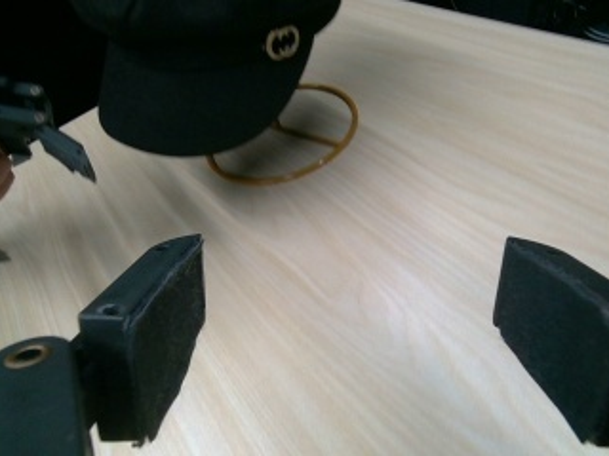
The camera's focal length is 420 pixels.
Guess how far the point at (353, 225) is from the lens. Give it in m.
Looking through the camera, the point at (353, 225) is about 0.324 m away.
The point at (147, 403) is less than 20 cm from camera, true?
Yes.
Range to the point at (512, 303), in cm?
Looking through the camera, the point at (512, 303) is about 9.3 cm away.
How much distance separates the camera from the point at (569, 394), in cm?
From where the picture was taken, the point at (569, 394) is about 7.5 cm away.
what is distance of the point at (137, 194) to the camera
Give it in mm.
The z-distance from the camera to the point at (137, 194) is 414 mm.
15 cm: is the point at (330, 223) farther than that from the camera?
Yes.
